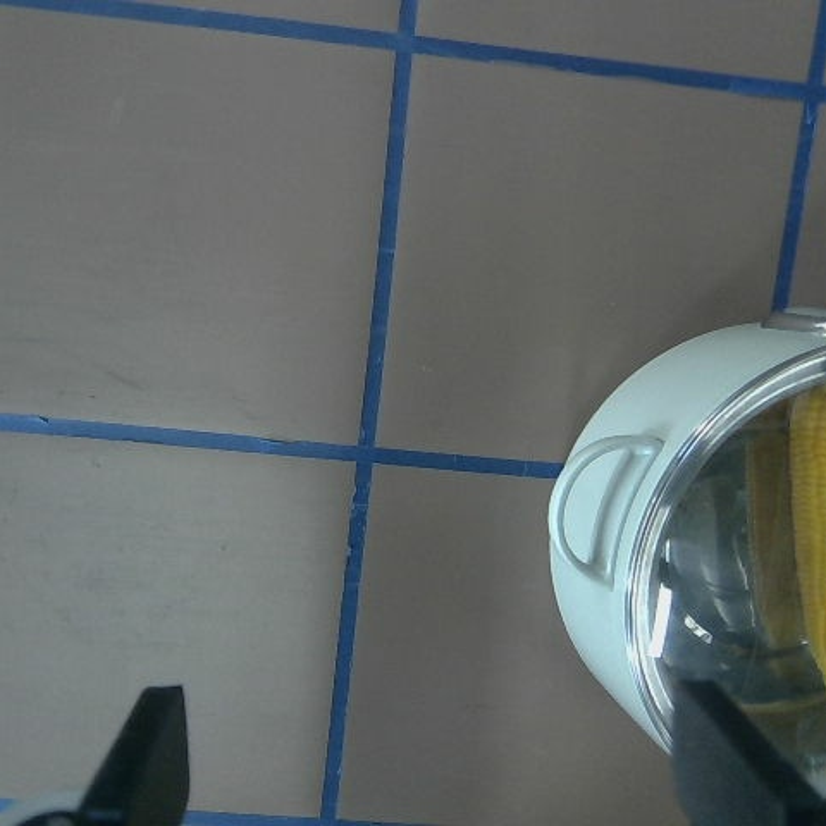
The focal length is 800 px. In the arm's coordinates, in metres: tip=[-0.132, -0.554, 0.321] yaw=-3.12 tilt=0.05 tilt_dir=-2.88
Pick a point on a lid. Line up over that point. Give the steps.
Lid: pixel (766, 592)
Spot straight below the gripper: (358, 460)
Offset right in the image ≈ 0.228 m
Offset up in the image ≈ -0.072 m
Image right, in the arm's axes = (cos(yaw), sin(yaw)) = (cos(-3.12), sin(-3.12)) = (-1.000, -0.022)
Image up, in the arm's axes = (-sin(yaw), cos(yaw)) = (0.022, -1.000)
Move = offset right × image right + offset up × image up = 0.228 × (-1.000, -0.022) + (-0.072) × (0.022, -1.000) = (-0.230, 0.067) m
Target = tip + move = (-0.132, -0.554) + (-0.230, 0.067) = (-0.362, -0.487) m
Distance to move = √((-0.230)² + 0.067²) = 0.240 m
Lined up before the move (within 0.02 m)? 0.240 ≥ 0.02, so no
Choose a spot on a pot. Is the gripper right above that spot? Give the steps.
Pot: pixel (656, 480)
Spot straight below the gripper: (358, 460)
Offset right in the image ≈ 0.128 m
Offset up in the image ≈ 0.009 m (as if seen from straight overhead; perspective puts the point's pixel below the landing spot)
Image right, in the arm's axes = (cos(yaw), sin(yaw)) = (cos(-3.12), sin(-3.12)) = (-1.000, -0.022)
Image up, in the arm's axes = (-sin(yaw), cos(yaw)) = (0.022, -1.000)
Move = offset right × image right + offset up × image up = 0.128 × (-1.000, -0.022) + 0.009 × (0.022, -1.000) = (-0.128, -0.012) m
Target = tip + move = (-0.132, -0.554) + (-0.128, -0.012) = (-0.260, -0.566) m
Distance to move = √((-0.128)² + (-0.012)²) = 0.129 m
Lined up (within 0.02 m)? 0.129 ≥ 0.02, so no
